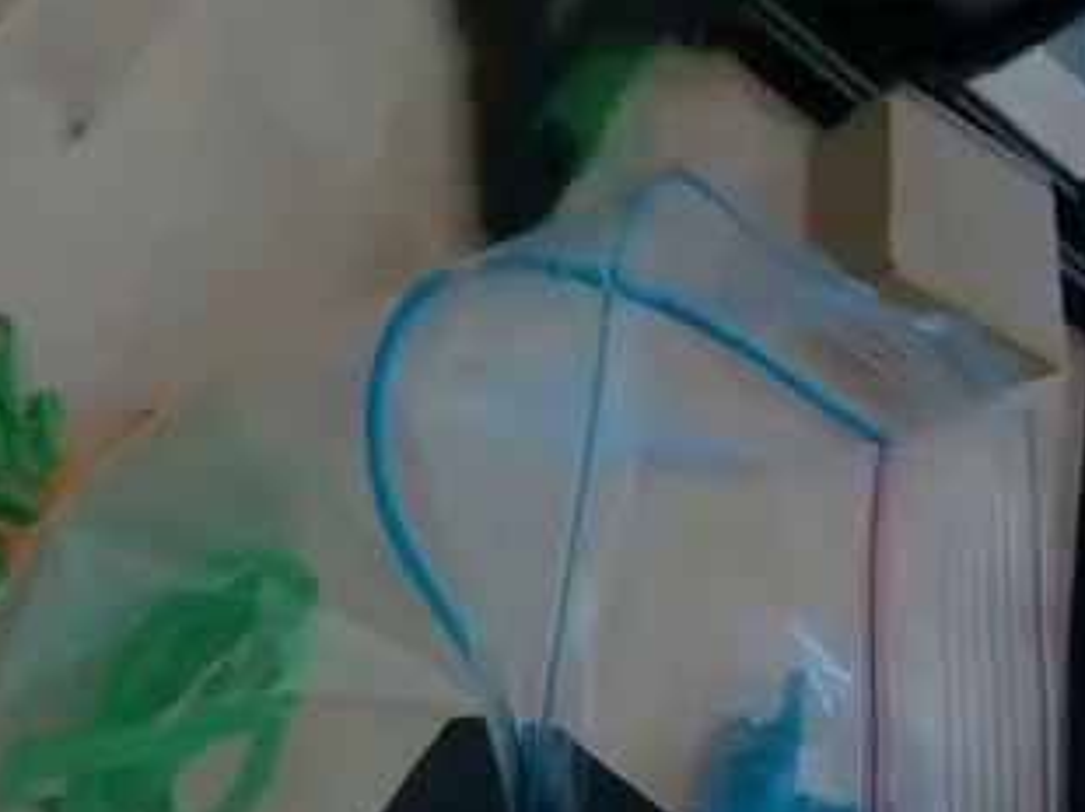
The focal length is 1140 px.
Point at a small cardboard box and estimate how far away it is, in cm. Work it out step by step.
Location: (929, 208)
Endpoints: (821, 144), (1058, 294)
Apparent span = √((1058 − 821)² + (294 − 144)²) = 280 px
Real span ≈ 12.7 cm
Depth = focal length × real span ÷ apparent span = 1140 × 12.7 ÷ 280 = 51.7 cm
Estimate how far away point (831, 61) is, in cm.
53.8
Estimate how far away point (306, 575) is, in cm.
36.0
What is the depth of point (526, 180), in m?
0.203
